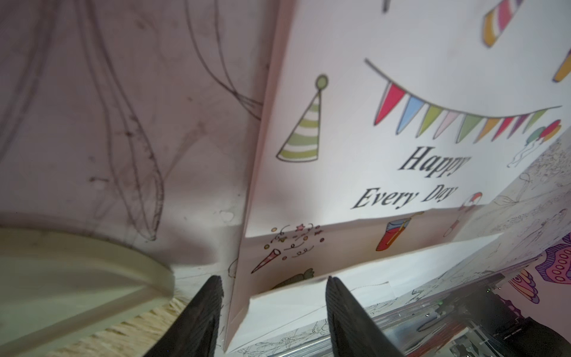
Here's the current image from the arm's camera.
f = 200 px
What's the range from the camera to the paper bag at x=370, y=154? No need to be exact. Spell it out.
three inches

Estimate the distance between the camera and pixel x=116, y=277. No need to be exact. Spell it out.
three inches

What's the depth to pixel x=326, y=156? No need to be exact. Spell it out.
three inches

How much is the distance from the paper bag at x=370, y=154 to pixel x=136, y=165? No need to be exact. Spell it out.
three inches

Could you estimate how far pixel x=342, y=311 is from the camera? No need to be exact. Spell it out.
three inches

